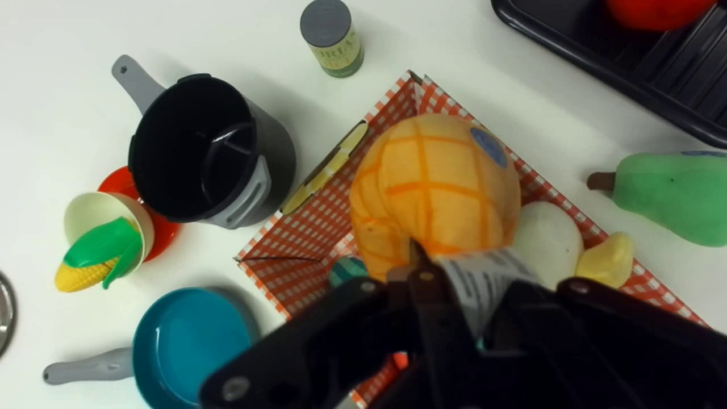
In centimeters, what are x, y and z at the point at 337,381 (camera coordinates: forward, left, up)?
(10.7, 0.7, -4.5)

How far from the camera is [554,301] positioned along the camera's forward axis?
11.1 centimetres

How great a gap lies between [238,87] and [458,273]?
1.144 ft

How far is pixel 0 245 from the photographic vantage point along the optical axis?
43.6 centimetres

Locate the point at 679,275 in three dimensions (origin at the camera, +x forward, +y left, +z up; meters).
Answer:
(0.323, -0.243, -0.055)

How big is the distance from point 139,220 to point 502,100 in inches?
12.97

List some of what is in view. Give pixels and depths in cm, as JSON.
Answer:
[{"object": "oven tray", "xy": [619, 79], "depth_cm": 32.3}, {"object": "pineapple plush toy", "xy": [443, 188], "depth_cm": 13.7}]

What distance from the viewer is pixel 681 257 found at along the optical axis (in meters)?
0.324

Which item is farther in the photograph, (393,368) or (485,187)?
(393,368)

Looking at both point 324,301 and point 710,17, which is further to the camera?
point 710,17

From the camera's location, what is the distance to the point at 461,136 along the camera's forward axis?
149 mm

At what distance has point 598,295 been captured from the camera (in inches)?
4.56

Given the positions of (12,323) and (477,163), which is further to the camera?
(12,323)

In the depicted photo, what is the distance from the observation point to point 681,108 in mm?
313

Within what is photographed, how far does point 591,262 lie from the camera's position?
24.4cm

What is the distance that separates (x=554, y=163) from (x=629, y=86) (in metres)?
0.078

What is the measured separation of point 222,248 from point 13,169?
25.8 cm

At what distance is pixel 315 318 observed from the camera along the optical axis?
10.6cm
